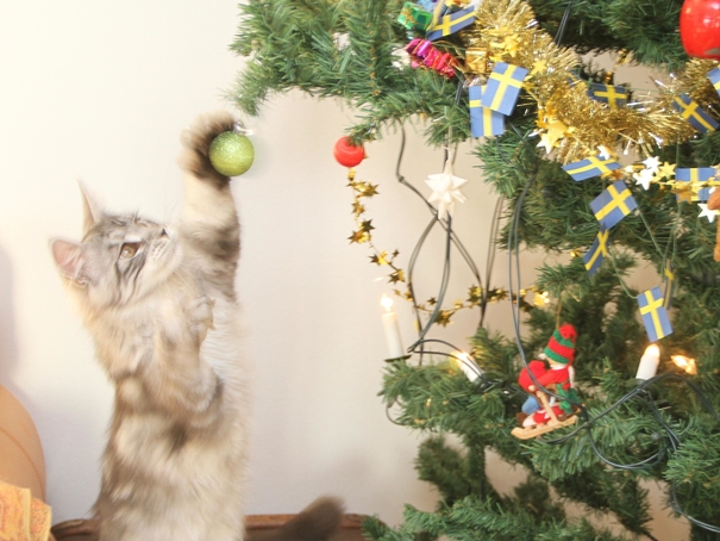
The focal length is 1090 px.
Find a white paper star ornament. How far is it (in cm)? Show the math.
Location: (445, 190)
Edges: (443, 218), (446, 160)
Apparent span = sqrt((446 - 443)^2 + (218 - 160)^2) = 58 px
Actual span: about 4.5 cm
Depth = focal length * actual span / apparent span = 1090 * 4.5 / 58 = 84.6 cm
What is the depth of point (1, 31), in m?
0.992
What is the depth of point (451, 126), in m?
0.774
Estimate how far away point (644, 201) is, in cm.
79.2
